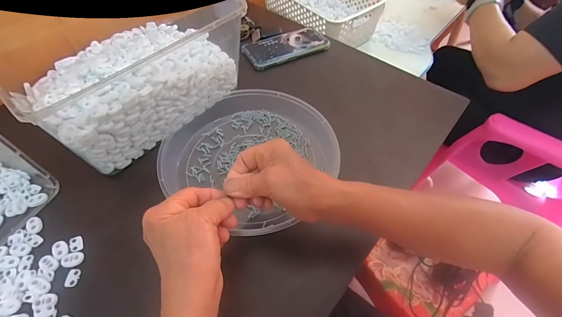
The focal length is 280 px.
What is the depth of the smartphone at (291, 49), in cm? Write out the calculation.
Opposite edges: (248, 59), (325, 37)
Physical size across the line of sight ≈ 16.2 cm
Apparent size = √((325 − 248)² + (59 − 37)²) = 80 px
Distance = focal length × physical size / apparent size = 280 × 16.2 / 80 = 56.7 cm
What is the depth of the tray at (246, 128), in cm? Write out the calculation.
Opposite edges: (156, 166), (340, 164)
Physical size across the line of sight ≈ 26.0 cm
Apparent size = √((340 − 156)² + (166 − 164)²) = 184 px
Distance = focal length × physical size / apparent size = 280 × 26.0 / 184 = 39.6 cm
